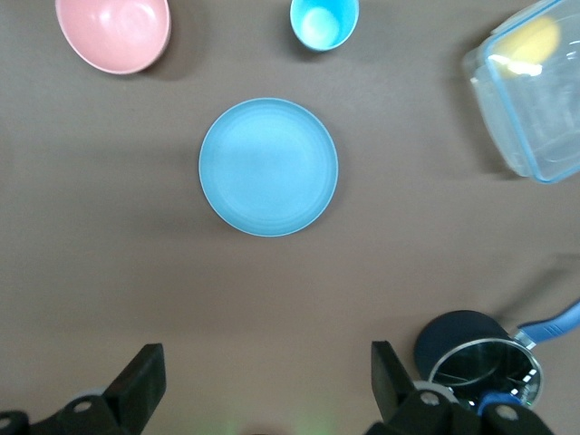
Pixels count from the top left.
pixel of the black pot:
475,358
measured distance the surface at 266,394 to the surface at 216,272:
25.8 cm
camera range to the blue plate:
52.3 cm
